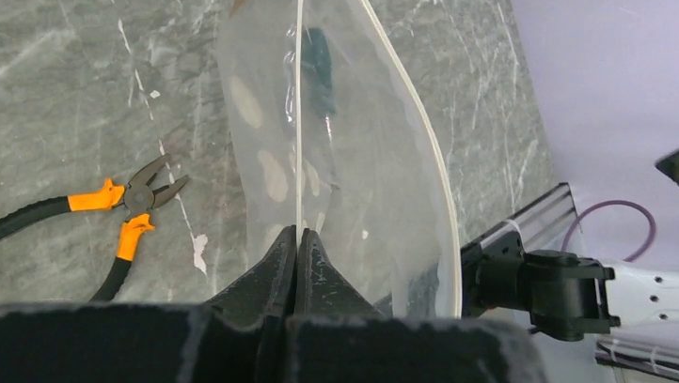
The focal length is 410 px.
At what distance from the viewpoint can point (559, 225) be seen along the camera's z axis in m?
0.675

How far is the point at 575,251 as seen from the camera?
70.3 centimetres

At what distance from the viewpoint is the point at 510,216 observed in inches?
23.69

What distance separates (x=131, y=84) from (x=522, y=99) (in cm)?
57.3

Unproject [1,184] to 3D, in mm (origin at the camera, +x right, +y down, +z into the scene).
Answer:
(-223, -5, 254)

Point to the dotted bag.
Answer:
(364, 169)

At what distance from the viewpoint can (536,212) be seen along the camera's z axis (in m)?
0.636

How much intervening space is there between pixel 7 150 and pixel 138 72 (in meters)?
0.107

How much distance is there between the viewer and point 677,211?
603mm

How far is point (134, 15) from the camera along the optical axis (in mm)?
314

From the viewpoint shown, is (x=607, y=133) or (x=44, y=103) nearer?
(x=44, y=103)

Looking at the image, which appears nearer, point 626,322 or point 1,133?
point 1,133

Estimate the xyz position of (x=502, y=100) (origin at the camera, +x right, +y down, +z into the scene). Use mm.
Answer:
(244, -136, 620)

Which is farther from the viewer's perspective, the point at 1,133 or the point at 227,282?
the point at 227,282

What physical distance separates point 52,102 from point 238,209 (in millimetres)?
160

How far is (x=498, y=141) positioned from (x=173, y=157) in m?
0.464

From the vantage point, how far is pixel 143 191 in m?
0.296

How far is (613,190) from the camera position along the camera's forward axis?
65.6 centimetres
